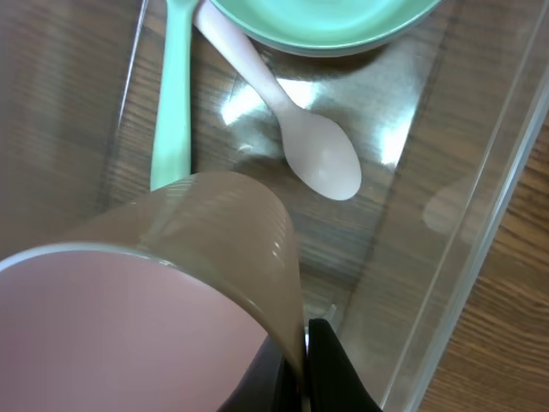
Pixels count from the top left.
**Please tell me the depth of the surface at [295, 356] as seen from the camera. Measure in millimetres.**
73 millimetres

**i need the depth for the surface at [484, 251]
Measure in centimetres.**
10.9 centimetres

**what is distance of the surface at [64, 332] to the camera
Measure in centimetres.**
10.5 centimetres

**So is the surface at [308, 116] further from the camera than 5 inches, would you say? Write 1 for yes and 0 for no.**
1

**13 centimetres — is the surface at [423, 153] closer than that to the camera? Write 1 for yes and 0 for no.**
0

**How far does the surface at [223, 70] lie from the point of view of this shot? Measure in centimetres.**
20.6 centimetres

